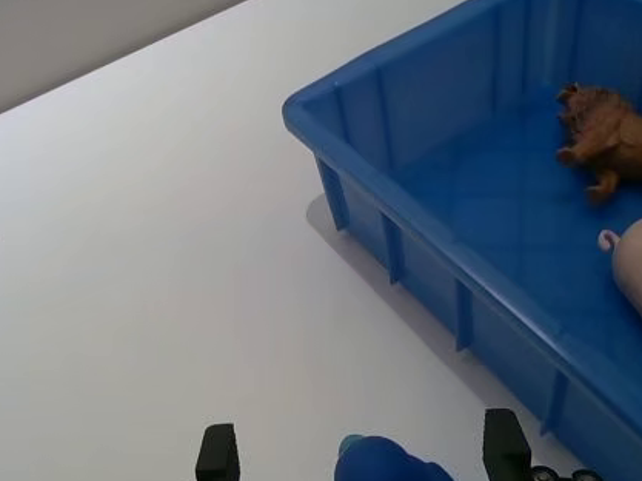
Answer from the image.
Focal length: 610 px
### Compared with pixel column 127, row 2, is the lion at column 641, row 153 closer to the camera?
yes

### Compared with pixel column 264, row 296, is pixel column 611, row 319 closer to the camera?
yes

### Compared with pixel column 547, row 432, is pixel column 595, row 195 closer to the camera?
no

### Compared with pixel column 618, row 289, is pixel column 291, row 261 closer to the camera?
no

